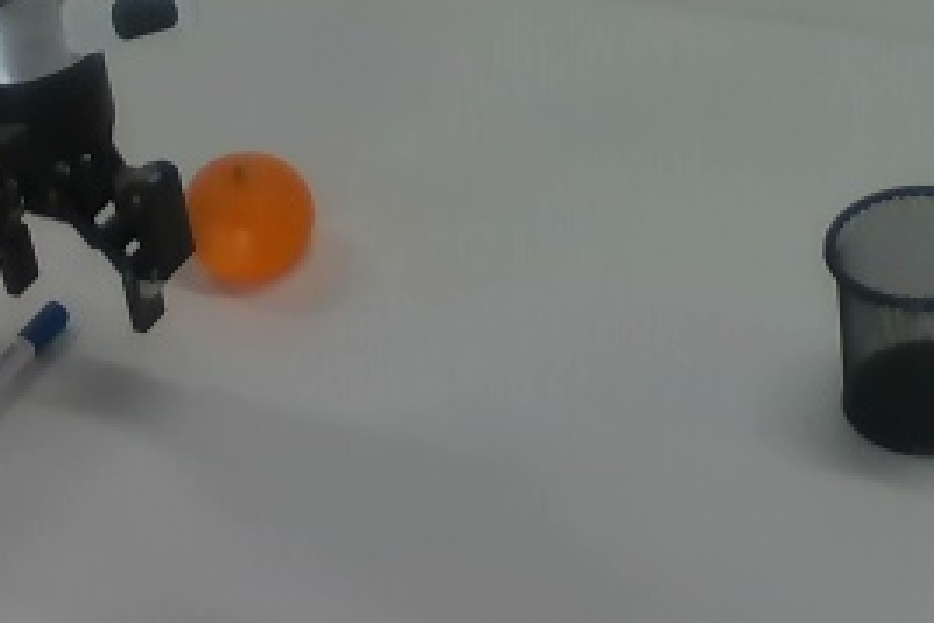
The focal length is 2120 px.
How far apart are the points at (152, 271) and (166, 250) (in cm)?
1.4
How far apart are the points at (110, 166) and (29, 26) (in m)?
0.105
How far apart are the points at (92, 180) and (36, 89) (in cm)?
6.4
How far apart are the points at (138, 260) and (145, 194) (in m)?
0.053
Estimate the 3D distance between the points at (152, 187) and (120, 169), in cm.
2.3
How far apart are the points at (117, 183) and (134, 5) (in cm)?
10.1
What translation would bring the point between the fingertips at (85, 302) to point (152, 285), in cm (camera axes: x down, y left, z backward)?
-1.3, -4.2, 3.5
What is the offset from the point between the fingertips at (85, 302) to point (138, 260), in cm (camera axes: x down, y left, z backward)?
-2.7, -3.8, 5.3
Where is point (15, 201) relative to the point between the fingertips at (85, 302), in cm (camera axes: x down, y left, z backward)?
-5.7, 2.6, 4.9
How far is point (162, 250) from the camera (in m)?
1.078
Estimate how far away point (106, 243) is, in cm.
108.5
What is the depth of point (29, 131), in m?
1.036
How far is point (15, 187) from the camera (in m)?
1.085
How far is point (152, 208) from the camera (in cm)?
106.2
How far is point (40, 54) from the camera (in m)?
1.010
